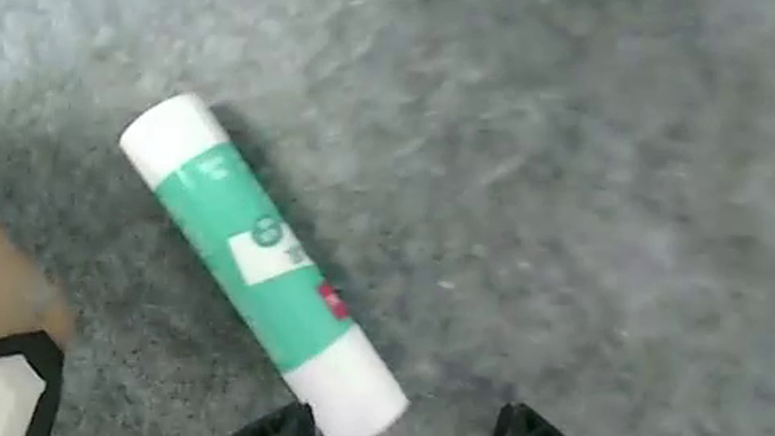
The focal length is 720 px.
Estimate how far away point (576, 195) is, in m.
0.164
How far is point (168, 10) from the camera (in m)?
0.163
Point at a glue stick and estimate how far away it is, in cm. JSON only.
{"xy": [261, 269], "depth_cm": 15.0}
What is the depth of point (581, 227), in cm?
16.4
